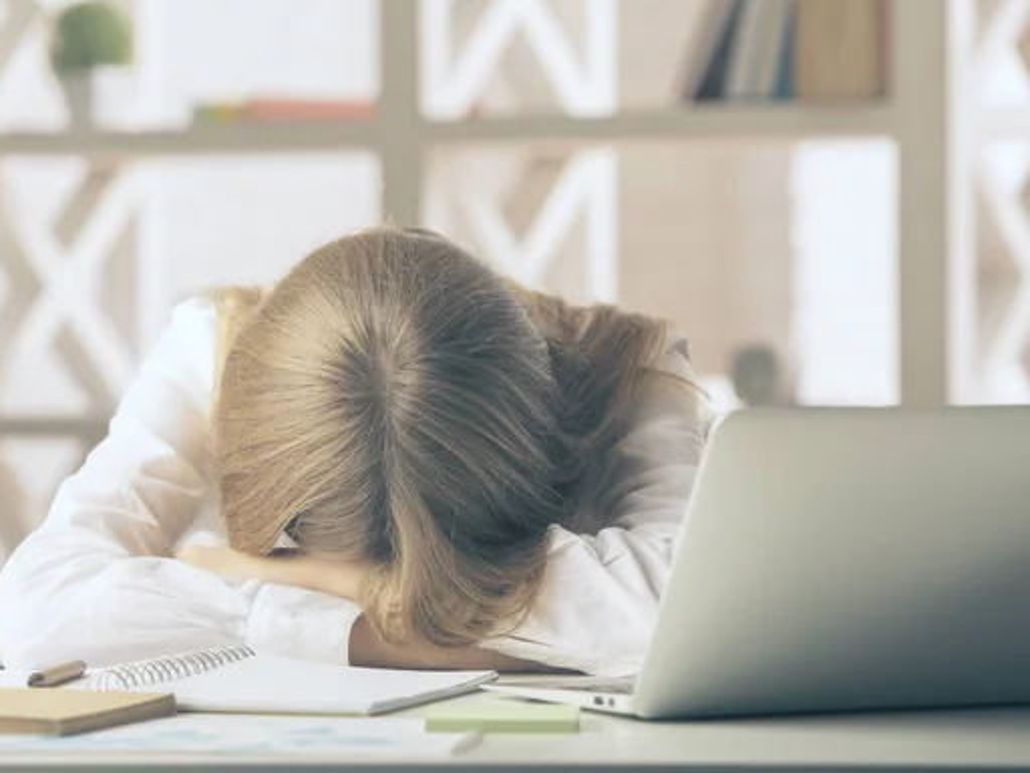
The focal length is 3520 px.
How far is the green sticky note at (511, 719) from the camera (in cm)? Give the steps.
Edges: (426, 716), (580, 716)
Physical size parallel to the image plane ≈ 7.3 cm
Size in the image = 580 − 426 = 154 px
Distance = focal length × physical size ÷ size in the image = 3520 × 7.3 ÷ 154 = 166.9 cm
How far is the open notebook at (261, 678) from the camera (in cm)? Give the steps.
Edges: (82, 678), (480, 686)
Physical size parallel to the image plane ≈ 20.3 cm
Size in the image = √((480 − 82)² + (686 − 678)²) = 398 px
Distance = focal length × physical size ÷ size in the image = 3520 × 20.3 ÷ 398 = 179.5 cm
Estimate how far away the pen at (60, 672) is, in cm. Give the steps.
Edges: (26, 684), (87, 666)
Physical size parallel to the image plane ≈ 3.3 cm
Size in the image = √((87 − 26)² + (684 − 666)²) = 64 px
Distance = focal length × physical size ÷ size in the image = 3520 × 3.3 ÷ 64 = 181.5 cm
